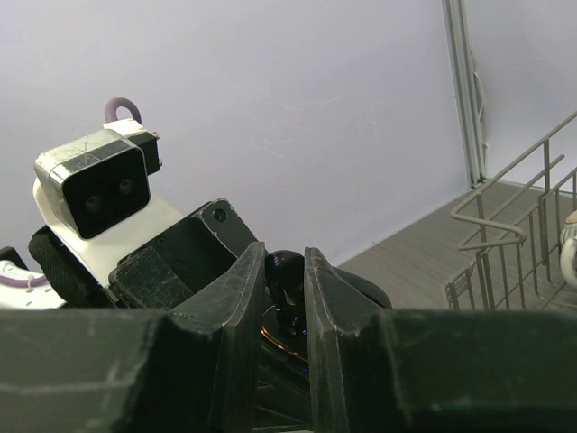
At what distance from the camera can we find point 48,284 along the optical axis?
329 millimetres

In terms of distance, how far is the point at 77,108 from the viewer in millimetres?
538

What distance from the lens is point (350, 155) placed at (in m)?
0.731

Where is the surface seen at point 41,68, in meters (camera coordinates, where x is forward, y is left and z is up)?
(0.509, 0.361, 0.215)

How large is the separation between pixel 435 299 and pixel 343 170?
0.319 metres

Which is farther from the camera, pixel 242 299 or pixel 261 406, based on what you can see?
pixel 261 406

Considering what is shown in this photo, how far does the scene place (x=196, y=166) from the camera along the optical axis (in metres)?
0.626

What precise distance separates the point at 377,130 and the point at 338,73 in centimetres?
14.4

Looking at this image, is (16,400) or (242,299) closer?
(16,400)

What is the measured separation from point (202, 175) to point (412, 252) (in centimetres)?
41.3

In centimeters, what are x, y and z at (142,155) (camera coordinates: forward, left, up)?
(17.3, 7.2, 3.0)

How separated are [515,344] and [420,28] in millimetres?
821

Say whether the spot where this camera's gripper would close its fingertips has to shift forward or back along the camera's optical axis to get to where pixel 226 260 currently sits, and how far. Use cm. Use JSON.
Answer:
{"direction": "forward", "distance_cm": 4.2}

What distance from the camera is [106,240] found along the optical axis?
0.591ft

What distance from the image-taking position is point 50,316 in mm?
34

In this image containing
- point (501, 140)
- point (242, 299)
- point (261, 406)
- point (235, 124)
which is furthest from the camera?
point (501, 140)

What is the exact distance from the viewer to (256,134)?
0.650m

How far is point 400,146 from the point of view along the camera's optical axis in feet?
2.526

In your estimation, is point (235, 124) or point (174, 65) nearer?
point (174, 65)

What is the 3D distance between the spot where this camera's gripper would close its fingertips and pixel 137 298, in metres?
0.066

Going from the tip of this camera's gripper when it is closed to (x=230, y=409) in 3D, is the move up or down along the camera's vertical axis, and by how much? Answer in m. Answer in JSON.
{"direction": "down", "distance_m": 0.018}

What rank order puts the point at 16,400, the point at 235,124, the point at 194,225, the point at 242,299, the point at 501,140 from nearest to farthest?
the point at 16,400
the point at 242,299
the point at 194,225
the point at 235,124
the point at 501,140

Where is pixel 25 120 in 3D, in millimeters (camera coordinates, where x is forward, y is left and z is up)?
(519, 393, 142)

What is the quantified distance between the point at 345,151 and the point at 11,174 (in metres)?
0.576

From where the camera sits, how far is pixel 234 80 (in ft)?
2.003

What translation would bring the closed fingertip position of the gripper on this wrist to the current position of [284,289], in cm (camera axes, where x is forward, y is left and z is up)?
(0.2, 0.0, -1.3)
